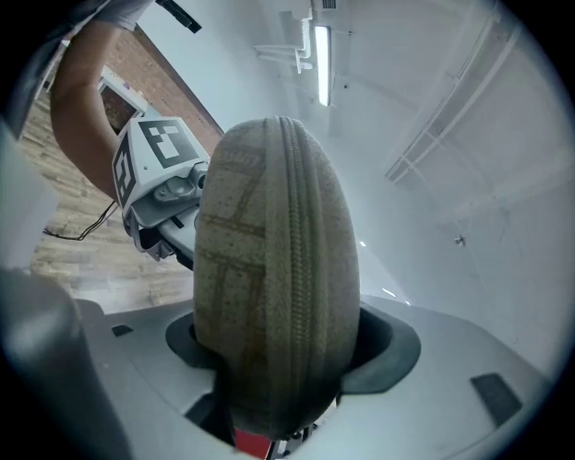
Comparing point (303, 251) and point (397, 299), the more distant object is point (397, 299).
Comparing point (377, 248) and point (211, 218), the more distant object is point (377, 248).
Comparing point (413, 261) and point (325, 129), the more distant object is point (325, 129).
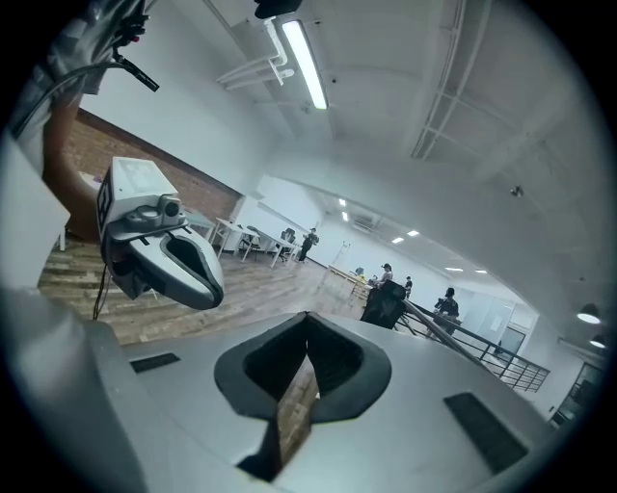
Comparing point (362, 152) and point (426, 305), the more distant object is point (426, 305).
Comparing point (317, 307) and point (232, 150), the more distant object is point (317, 307).
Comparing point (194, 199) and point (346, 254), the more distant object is point (346, 254).
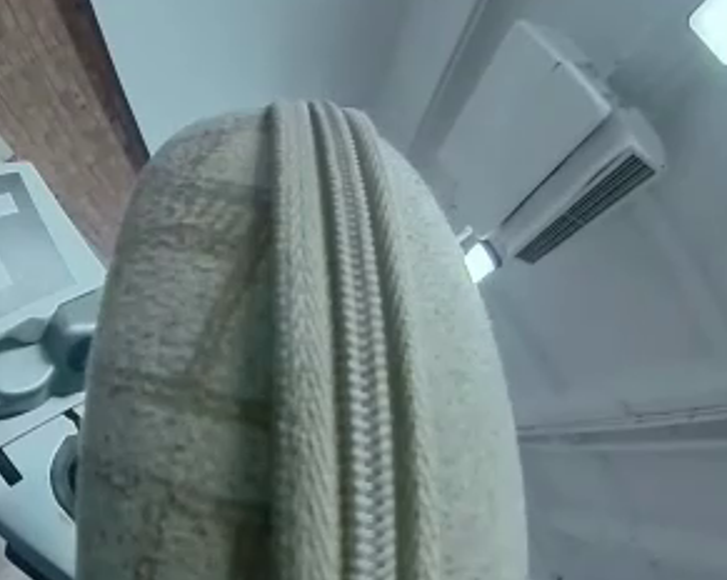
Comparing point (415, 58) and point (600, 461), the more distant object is point (600, 461).
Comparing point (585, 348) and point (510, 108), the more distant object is point (585, 348).
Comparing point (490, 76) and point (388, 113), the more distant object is point (388, 113).
